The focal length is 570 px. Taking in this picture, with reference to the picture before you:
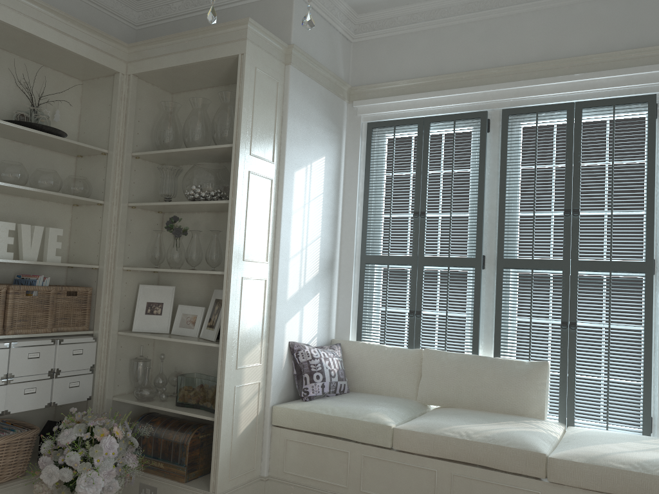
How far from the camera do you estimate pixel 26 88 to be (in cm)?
346

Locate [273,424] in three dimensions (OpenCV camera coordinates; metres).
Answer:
(-0.33, 1.06, 3.41)

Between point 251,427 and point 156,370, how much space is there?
92cm

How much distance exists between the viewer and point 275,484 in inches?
133

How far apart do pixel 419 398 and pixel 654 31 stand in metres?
2.59

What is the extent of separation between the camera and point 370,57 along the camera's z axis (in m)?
4.20

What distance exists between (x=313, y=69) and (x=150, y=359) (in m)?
2.17

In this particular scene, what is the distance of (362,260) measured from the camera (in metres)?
4.06

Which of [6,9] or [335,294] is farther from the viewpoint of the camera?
[335,294]

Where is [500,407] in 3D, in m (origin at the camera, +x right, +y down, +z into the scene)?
(1.01, 0.95, 3.37)

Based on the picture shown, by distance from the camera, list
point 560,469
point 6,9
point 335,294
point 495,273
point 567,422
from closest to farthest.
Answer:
point 560,469 < point 6,9 < point 567,422 < point 495,273 < point 335,294

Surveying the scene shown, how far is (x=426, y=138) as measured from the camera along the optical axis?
3906mm

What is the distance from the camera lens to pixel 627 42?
3374mm

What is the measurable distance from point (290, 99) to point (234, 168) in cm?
67

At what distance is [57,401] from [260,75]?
2215mm

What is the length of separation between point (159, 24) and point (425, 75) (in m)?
1.95

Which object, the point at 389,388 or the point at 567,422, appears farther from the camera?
the point at 389,388

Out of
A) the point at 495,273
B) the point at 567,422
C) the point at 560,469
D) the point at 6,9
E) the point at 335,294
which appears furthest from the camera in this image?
the point at 335,294

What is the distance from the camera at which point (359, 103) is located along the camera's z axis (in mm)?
4170

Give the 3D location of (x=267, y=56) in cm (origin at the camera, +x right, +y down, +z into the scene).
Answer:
(-37, -113, 340)

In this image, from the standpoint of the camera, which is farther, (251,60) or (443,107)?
(443,107)

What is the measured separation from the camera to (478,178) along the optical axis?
371 centimetres

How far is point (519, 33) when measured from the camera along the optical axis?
3686mm
